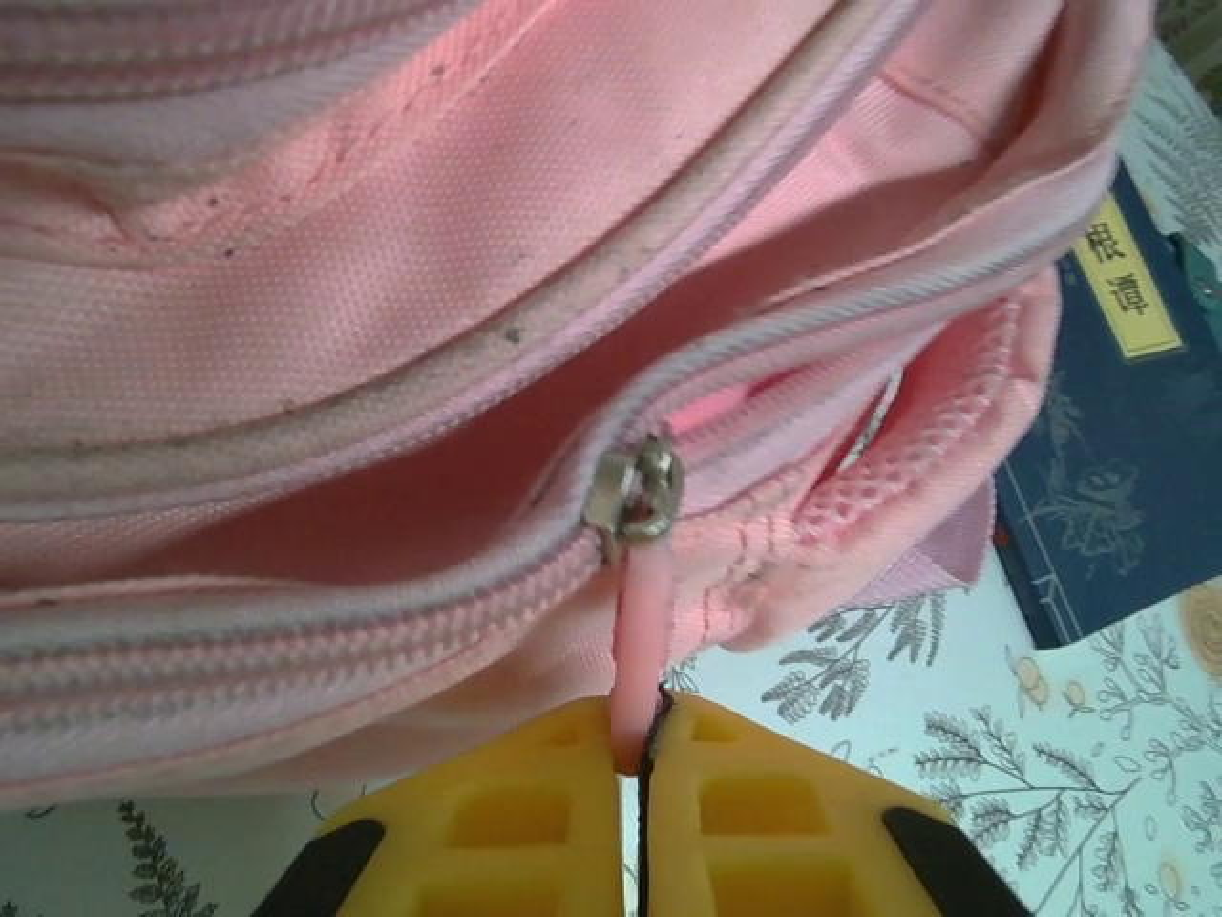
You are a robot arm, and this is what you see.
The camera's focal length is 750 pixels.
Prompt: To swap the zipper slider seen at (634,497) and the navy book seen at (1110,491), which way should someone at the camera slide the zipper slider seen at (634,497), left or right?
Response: Right.

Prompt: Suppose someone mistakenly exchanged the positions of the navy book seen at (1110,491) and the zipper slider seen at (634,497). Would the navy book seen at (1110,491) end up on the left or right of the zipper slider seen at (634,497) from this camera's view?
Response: Left.

